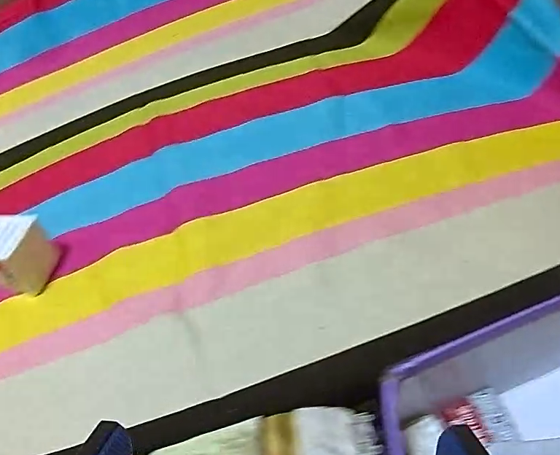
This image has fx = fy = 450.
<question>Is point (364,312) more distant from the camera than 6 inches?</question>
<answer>Yes.</answer>
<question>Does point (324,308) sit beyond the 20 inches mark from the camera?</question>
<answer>No.</answer>
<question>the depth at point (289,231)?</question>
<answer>About 10.9 inches from the camera.</answer>
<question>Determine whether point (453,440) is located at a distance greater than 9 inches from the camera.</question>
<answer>No.</answer>
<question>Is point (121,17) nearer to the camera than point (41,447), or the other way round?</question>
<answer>It looks like point (41,447) is nearer.</answer>
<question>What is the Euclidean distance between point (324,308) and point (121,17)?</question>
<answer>Around 20.6 inches, point to point.</answer>
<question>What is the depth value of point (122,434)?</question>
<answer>Somewhere near 4.0 inches.</answer>
